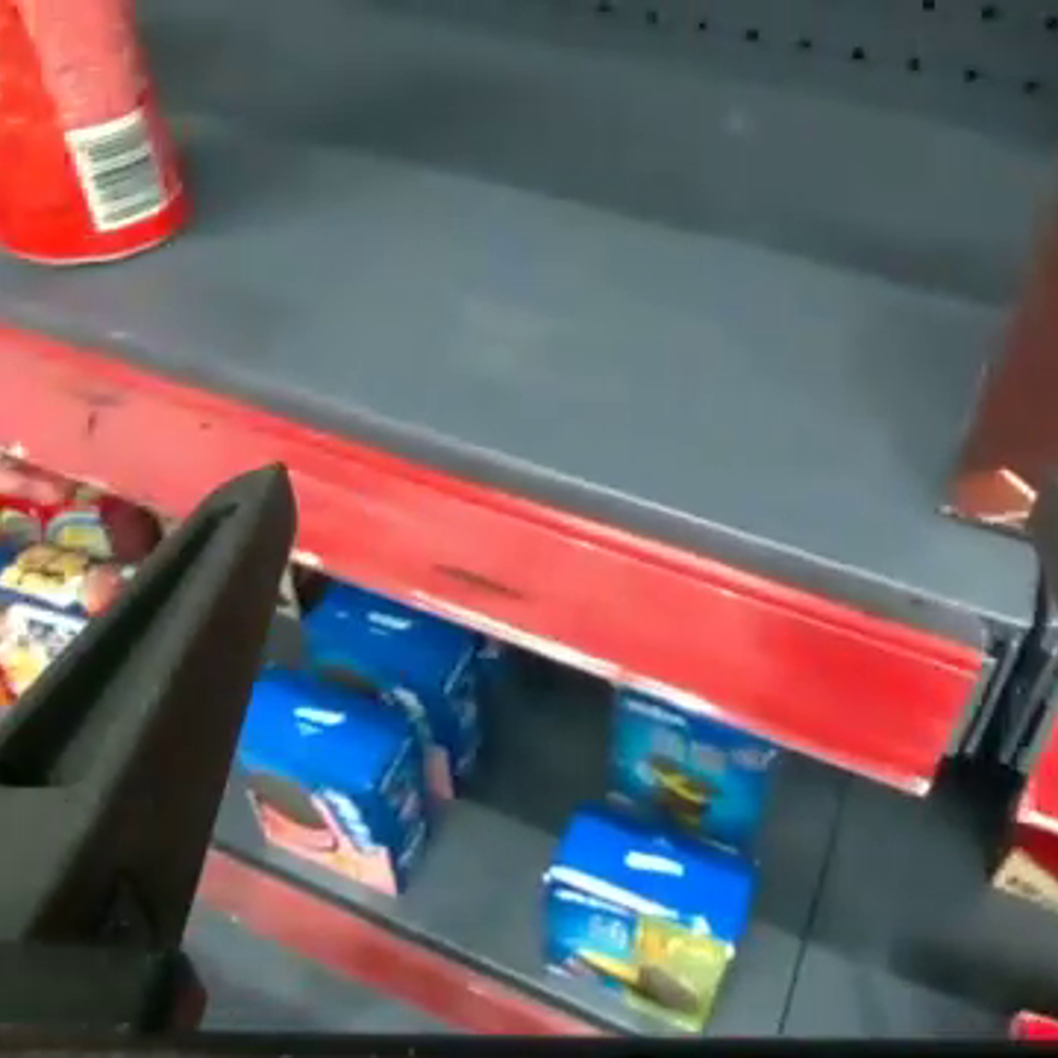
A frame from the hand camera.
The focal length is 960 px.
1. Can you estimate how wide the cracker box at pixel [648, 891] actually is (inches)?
3.8 inches
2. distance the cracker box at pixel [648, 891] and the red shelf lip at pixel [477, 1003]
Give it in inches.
7.0 inches
